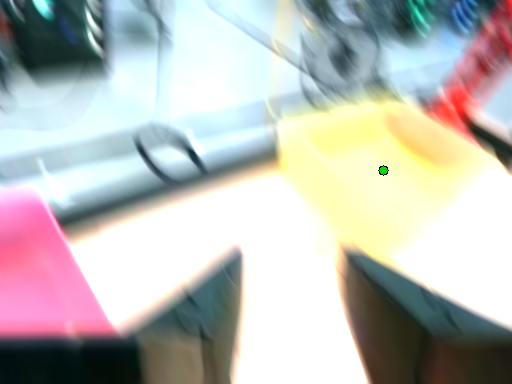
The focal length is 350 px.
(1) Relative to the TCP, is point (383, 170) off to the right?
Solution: yes
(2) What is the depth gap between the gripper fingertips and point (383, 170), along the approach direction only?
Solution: ~0.384 meters
